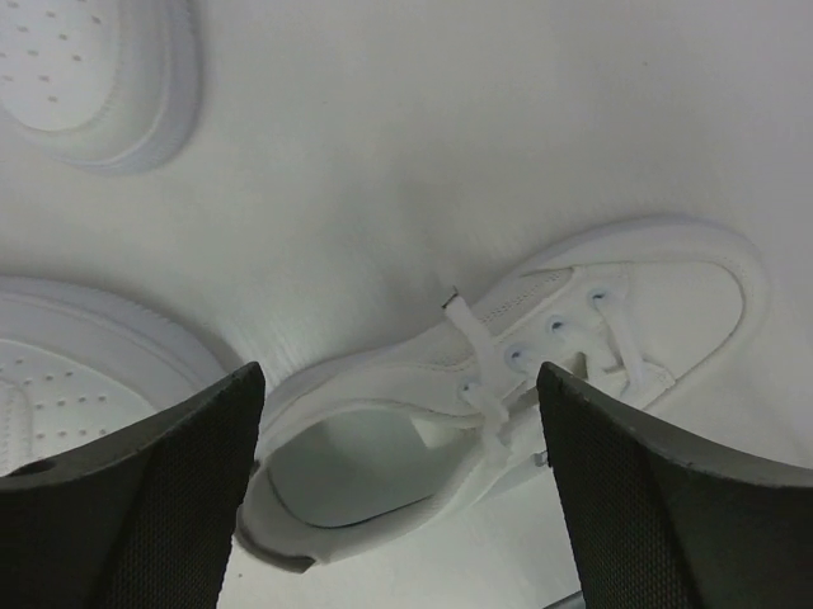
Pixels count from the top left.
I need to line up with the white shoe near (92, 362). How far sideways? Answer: left by 5 in
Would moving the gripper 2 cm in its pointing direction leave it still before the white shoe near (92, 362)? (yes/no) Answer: yes
